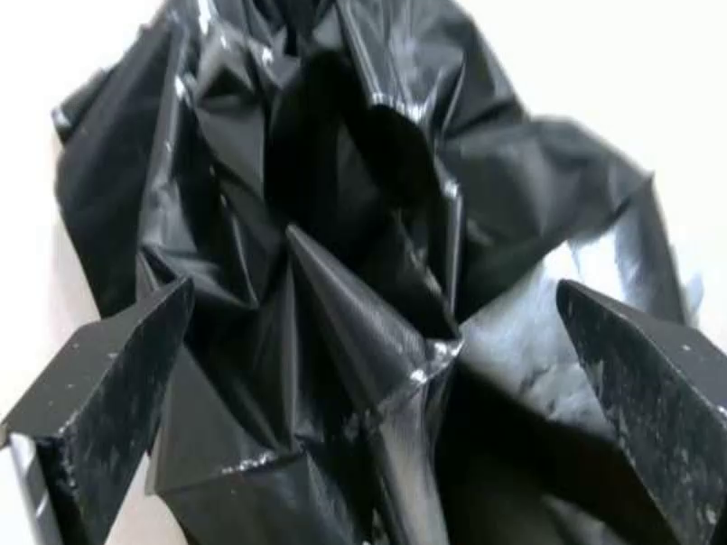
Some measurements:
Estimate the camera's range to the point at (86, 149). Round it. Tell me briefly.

23cm from the camera.

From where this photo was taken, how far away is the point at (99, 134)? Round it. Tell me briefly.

Around 23cm.

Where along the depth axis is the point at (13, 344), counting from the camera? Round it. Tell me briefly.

Looks like 24cm.

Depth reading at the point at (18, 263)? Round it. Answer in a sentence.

The depth is 24cm.

